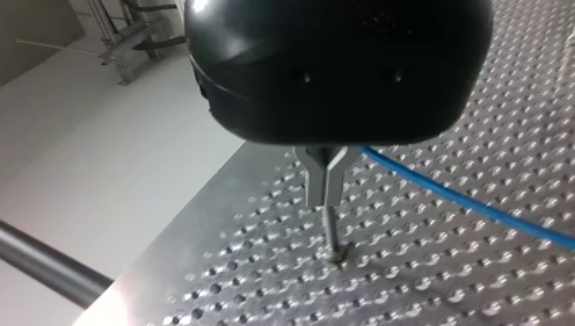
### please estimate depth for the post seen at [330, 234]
0.272 m

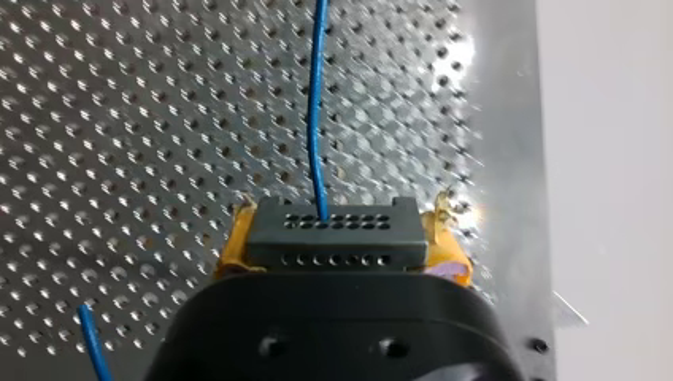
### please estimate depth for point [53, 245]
0.332 m

